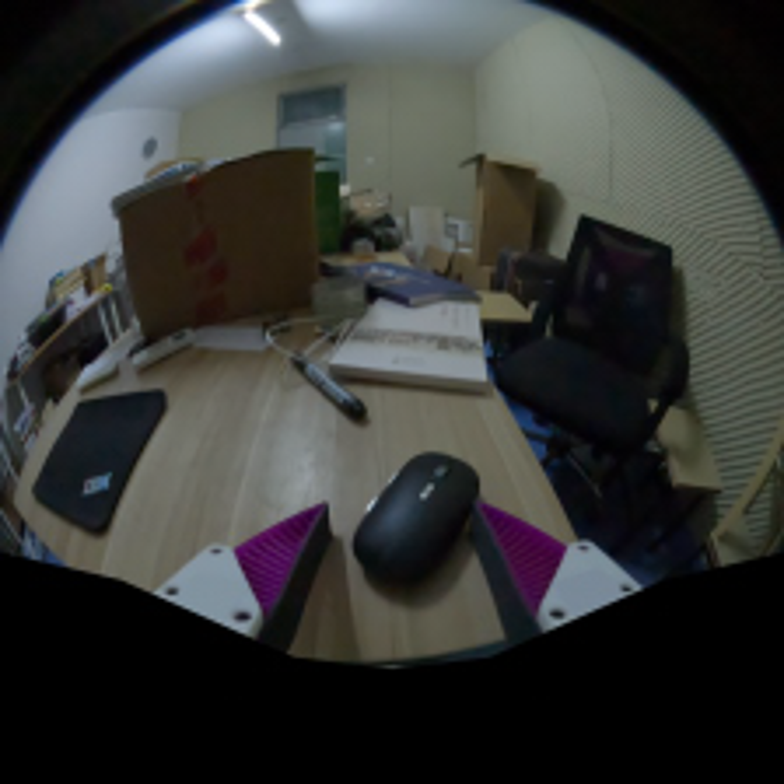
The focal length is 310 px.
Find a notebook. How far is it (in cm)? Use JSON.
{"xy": [439, 344], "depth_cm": 37.5}
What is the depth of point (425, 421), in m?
0.285
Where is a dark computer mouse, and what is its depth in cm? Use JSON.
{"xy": [414, 519], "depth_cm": 15.7}
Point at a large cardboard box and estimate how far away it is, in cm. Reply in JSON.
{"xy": [505, 201], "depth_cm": 159.8}
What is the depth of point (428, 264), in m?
3.020
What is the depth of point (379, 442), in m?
0.263
